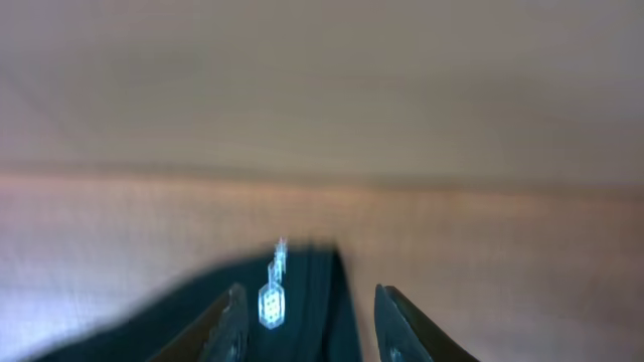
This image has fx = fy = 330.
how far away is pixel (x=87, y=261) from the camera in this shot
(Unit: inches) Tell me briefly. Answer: Seen from the camera, pixel (x=87, y=261) lies at a depth of 8.7 in.
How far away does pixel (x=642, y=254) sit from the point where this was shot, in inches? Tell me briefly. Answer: Pixel (x=642, y=254) sits 9.1 in from the camera.
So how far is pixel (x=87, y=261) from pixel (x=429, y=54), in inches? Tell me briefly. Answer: Going straight from pixel (x=87, y=261) to pixel (x=429, y=54) covers 9.8 in.
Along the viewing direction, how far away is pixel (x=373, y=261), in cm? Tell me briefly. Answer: From the lens, pixel (x=373, y=261) is about 22.4 cm away.
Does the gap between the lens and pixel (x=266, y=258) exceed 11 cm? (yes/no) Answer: Yes
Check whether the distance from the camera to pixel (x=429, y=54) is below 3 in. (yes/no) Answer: No
